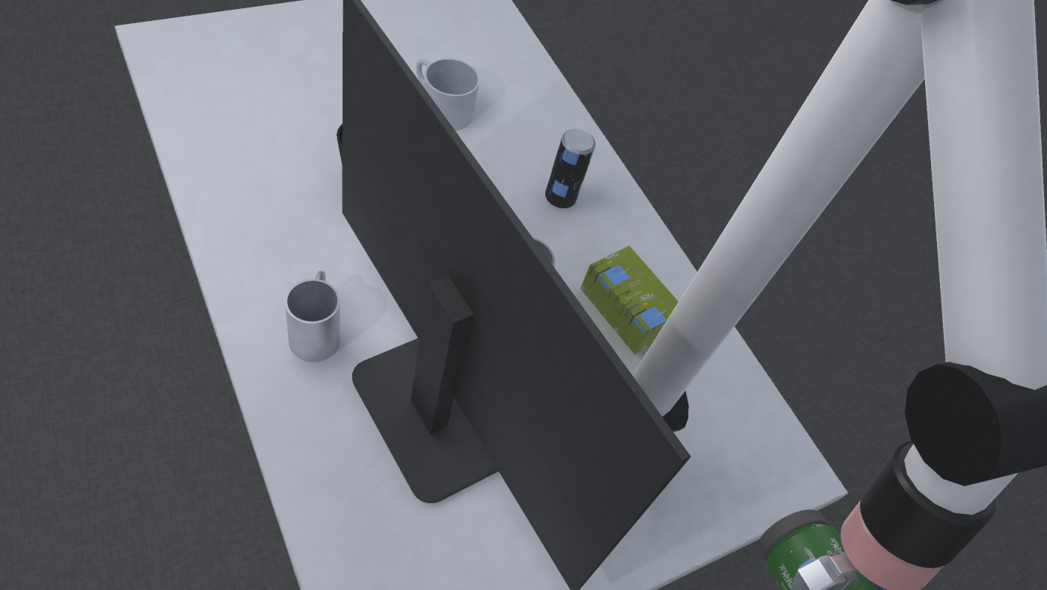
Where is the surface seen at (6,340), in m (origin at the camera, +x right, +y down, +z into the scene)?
(-1.193, 0.104, 1.922)

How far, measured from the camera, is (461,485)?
1049 mm

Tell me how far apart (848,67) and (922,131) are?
2733 mm

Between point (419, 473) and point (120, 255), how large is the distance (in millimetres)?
1414

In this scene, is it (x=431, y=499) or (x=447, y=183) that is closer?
(x=447, y=183)

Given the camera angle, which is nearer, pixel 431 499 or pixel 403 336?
pixel 431 499

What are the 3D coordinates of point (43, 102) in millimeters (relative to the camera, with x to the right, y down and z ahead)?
(-1346, -538, 2335)

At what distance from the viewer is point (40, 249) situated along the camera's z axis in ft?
6.795

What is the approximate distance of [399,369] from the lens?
112.7 centimetres

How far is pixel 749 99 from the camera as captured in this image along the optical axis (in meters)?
2.907

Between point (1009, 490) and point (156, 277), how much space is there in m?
2.261

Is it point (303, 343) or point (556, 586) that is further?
point (303, 343)

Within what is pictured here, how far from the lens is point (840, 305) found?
2441mm

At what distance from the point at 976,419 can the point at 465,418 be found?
0.694 meters

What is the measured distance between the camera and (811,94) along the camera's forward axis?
609mm

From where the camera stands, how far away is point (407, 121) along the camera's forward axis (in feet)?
2.781

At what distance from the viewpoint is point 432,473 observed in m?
1.051
